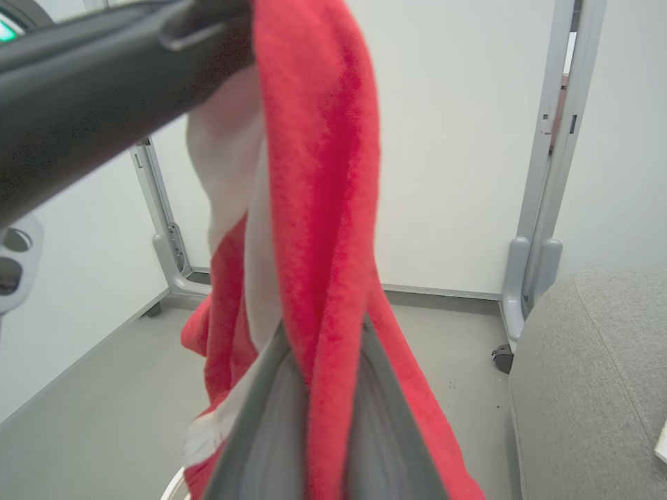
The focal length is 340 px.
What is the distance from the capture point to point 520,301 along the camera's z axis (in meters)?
0.83

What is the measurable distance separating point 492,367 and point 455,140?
19.68 inches

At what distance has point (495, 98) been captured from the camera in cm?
69.3

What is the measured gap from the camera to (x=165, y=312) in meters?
1.03

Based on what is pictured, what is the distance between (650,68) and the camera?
606mm

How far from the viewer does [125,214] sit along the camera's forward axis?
2.699 ft

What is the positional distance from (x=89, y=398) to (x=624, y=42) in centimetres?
130.1

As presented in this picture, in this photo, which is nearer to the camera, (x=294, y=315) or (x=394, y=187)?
(x=294, y=315)

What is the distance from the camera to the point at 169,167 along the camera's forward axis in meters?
0.95

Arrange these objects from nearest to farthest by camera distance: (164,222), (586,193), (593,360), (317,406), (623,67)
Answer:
(317,406), (593,360), (623,67), (586,193), (164,222)

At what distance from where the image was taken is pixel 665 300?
0.38 m

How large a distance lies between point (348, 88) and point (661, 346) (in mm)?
419

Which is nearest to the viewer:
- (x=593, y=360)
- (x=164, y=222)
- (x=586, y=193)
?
(x=593, y=360)

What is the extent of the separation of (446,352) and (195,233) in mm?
782

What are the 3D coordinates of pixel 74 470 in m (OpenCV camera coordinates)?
(-0.488, 0.418, 0.598)

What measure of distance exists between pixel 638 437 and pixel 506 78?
2.081 ft

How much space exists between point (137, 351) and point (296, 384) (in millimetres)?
998

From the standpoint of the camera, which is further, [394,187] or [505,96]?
[394,187]

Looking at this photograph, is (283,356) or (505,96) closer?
(283,356)

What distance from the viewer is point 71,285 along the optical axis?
705mm

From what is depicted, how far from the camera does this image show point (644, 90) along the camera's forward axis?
623 mm

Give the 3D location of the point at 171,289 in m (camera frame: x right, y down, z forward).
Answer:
(-0.479, 0.116, 0.979)

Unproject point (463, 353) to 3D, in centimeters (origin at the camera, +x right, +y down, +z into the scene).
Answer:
(29.8, 23.8, 80.4)
